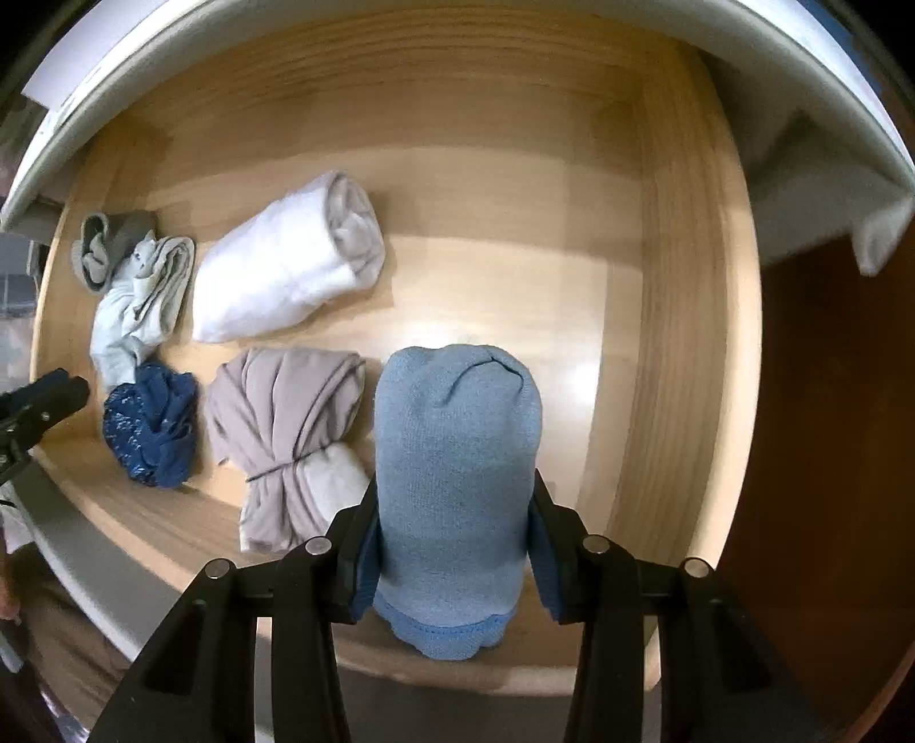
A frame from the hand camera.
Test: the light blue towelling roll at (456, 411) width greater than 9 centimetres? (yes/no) no
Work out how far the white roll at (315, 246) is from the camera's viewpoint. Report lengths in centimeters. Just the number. 14.3
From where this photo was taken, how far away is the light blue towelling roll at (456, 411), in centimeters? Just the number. 8.1
